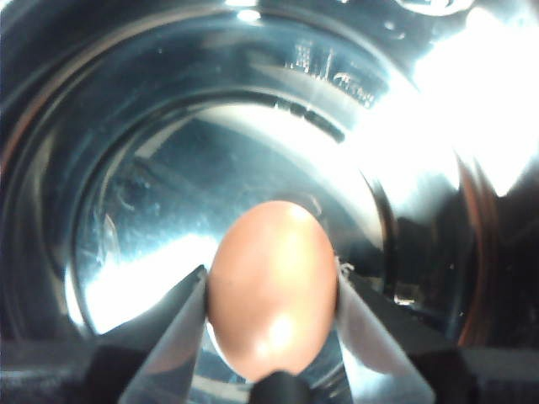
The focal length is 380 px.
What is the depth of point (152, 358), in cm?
8.0
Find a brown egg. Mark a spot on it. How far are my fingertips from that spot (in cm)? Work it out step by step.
Where the fingertips would meet: pixel (275, 273), depth ≈ 13.4 cm
Brown egg: pixel (272, 282), depth ≈ 11.1 cm
Ahead = object depth - fingertip depth = 11.1 - 13.4 = -2.3 cm
Right of the fingertips ≈ -0.1 cm
Down from the fingertips ≈ -0.2 cm
Straight-line distance = √(ahead² + right² + down²) = √((-2.3)² + (-0.1)² + (-0.2)²) = 2.3 cm
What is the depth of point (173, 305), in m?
0.100
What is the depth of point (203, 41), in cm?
14.0
